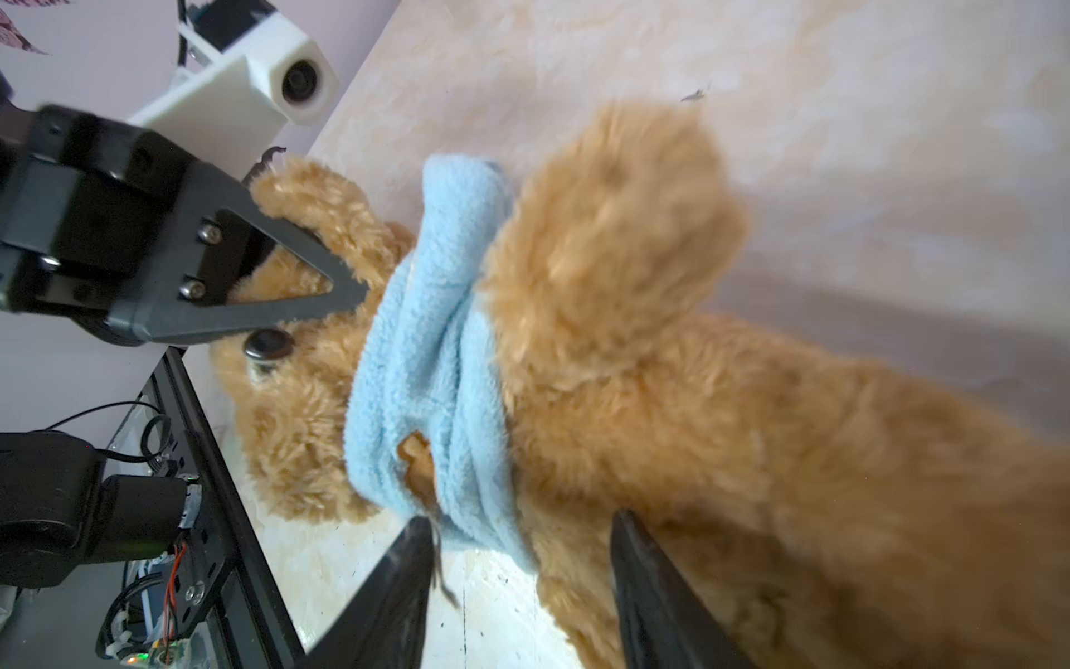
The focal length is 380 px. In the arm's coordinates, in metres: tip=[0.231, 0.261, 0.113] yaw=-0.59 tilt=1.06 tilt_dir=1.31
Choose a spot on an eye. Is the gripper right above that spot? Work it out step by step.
Eye: pixel (268, 345)
Going straight down, the gripper lands at: (537, 532)
Gap right in the picture ≈ -0.081 m
Gap up in the picture ≈ 0.054 m
Picture right, in the arm's axes = (cos(yaw), sin(yaw)) = (cos(-0.59), sin(-0.59)) = (0.831, -0.556)
Picture up, in the arm's axes = (-sin(yaw), cos(yaw)) = (0.556, 0.831)
Move = gap right × picture right + gap up × picture up = -0.081 × (0.831, -0.556) + 0.054 × (0.556, 0.831) = (-0.037, 0.090) m
New position = tip + move = (0.231, 0.261) + (-0.037, 0.090) = (0.194, 0.351) m
Distance to move = √((-0.037)² + 0.090²) = 0.097 m
Lined up (within 0.02 m)? 0.097 ≥ 0.02, so no
